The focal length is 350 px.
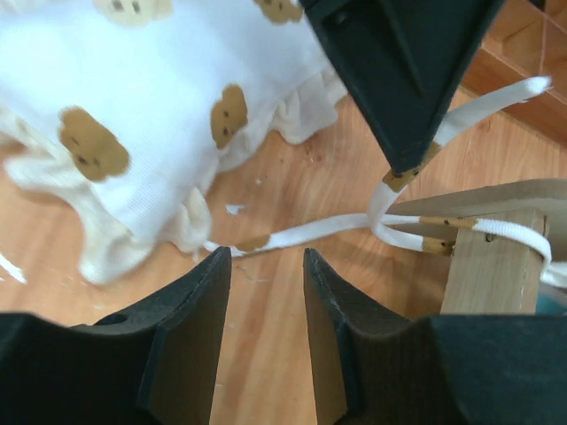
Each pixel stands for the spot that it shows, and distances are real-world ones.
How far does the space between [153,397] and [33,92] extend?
16.5 centimetres

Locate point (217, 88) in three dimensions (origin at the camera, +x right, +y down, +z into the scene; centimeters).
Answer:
(-3.5, -6.7, 18.8)

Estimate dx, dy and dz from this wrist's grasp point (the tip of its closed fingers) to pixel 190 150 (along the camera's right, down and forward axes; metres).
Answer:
(-0.042, -0.052, 0.037)

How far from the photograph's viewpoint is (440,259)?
1.071 ft

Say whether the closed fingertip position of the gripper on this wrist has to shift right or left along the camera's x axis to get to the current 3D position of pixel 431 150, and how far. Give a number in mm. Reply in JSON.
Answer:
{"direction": "right", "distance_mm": 72}

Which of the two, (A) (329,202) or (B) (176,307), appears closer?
(B) (176,307)

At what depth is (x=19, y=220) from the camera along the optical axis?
7.64 inches

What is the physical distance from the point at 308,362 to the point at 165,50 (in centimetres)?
22.8

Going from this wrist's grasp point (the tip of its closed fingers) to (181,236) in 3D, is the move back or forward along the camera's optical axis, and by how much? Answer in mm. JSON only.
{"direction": "forward", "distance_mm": 59}

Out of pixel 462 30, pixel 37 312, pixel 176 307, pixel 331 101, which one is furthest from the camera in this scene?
pixel 331 101

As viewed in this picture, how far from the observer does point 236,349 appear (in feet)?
0.78

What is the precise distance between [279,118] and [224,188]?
2.49 inches

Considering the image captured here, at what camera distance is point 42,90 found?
163mm

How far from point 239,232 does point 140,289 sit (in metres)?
0.07

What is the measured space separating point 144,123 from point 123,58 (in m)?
0.03

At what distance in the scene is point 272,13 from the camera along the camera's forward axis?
0.673 ft

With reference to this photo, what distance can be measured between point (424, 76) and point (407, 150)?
0.106ft

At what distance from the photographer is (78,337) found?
0.136 feet

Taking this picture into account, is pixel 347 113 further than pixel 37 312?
Yes

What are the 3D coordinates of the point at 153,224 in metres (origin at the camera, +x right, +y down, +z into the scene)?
(-0.071, 0.008, 0.191)

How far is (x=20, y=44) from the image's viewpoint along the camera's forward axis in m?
0.16

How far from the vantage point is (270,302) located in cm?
25.2

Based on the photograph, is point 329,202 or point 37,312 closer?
point 37,312

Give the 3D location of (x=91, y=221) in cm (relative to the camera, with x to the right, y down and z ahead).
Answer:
(-10.7, 0.7, 19.4)

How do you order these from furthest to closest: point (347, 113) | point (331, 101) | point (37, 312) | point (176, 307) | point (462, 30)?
point (347, 113) > point (331, 101) > point (37, 312) > point (462, 30) > point (176, 307)

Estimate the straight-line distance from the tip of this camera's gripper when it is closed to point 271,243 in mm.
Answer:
106

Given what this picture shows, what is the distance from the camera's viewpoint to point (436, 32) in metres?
0.12
